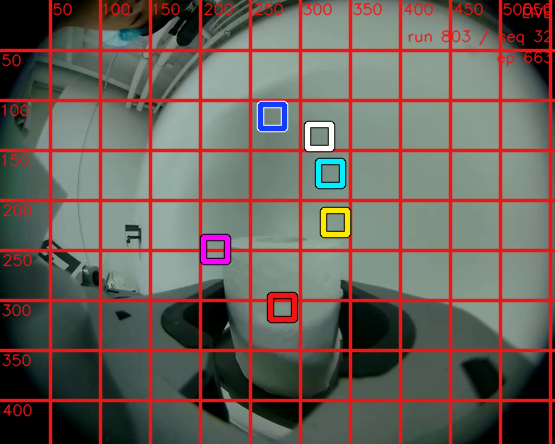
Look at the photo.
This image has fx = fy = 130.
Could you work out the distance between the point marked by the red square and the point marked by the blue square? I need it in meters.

roughly 0.210 m

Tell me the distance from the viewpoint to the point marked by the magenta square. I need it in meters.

0.197 m or so.

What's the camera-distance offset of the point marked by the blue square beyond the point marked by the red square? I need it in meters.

Approximately 0.104 m.

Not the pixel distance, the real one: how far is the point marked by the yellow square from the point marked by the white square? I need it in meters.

That's roughly 0.093 m.

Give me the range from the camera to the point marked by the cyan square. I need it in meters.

0.119 m or so.

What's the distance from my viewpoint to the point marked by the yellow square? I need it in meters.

I'd estimate 0.115 m.

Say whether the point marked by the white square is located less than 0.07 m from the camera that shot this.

No.

